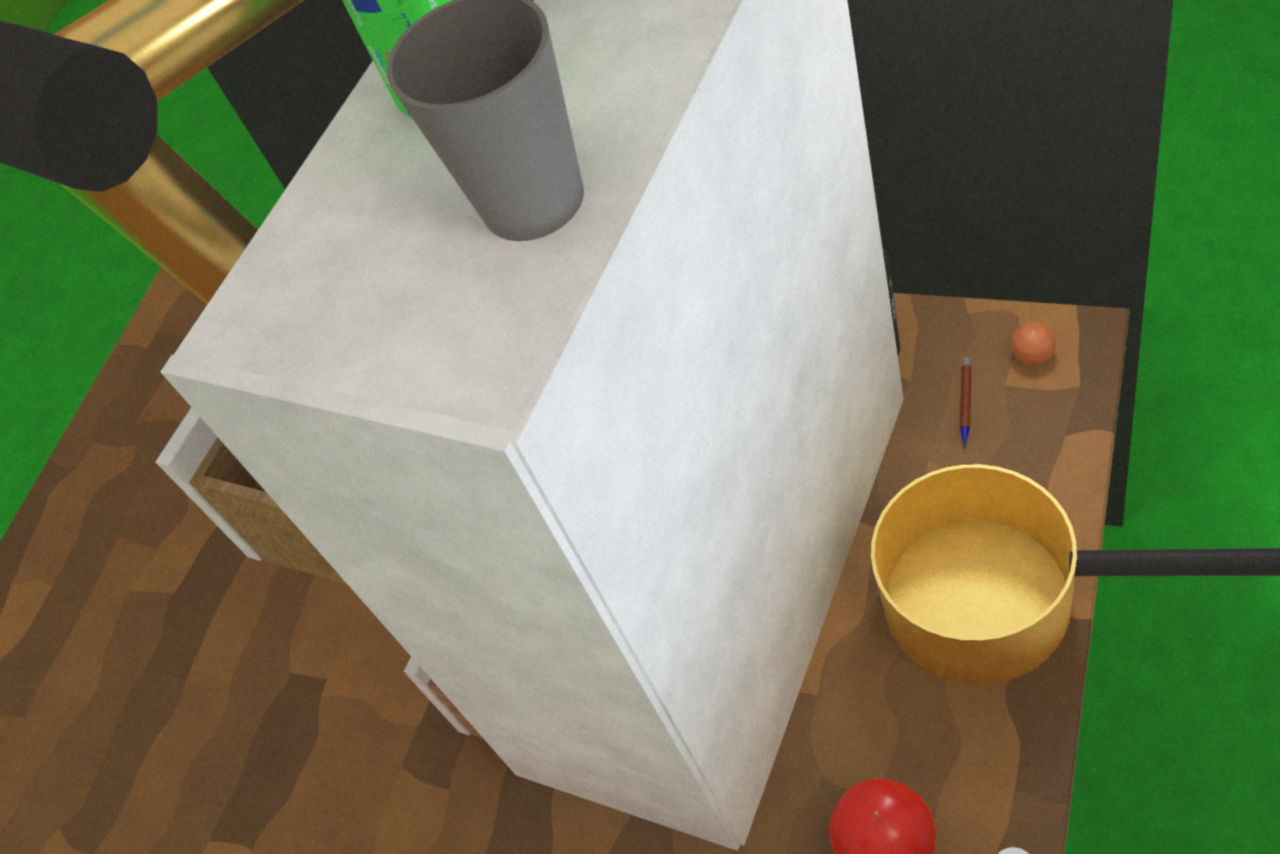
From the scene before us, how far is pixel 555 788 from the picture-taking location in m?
1.218

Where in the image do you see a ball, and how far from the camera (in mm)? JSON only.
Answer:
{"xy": [1033, 343], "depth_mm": 1318}

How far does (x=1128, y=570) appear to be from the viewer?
1.102m

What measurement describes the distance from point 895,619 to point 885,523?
0.088 m

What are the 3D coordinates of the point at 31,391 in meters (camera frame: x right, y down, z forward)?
(-1.318, -0.077, 2.924)

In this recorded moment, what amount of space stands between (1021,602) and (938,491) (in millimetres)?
123

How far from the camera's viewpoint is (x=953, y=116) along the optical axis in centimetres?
152.1

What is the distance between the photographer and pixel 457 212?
0.752m

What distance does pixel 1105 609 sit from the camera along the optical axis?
2.069 meters

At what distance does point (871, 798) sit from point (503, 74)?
0.650 m

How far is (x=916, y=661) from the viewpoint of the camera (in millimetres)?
1198

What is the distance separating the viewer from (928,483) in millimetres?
1205

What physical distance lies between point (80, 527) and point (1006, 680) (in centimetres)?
102.5

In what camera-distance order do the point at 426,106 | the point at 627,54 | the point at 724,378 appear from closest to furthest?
the point at 426,106, the point at 627,54, the point at 724,378

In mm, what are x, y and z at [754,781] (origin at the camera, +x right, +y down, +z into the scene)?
(97, 299, 1139)

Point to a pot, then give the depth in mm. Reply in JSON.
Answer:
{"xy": [1002, 571], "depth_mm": 1229}

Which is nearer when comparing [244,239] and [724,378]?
[724,378]

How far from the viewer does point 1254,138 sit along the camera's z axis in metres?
2.513

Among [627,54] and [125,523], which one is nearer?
[627,54]
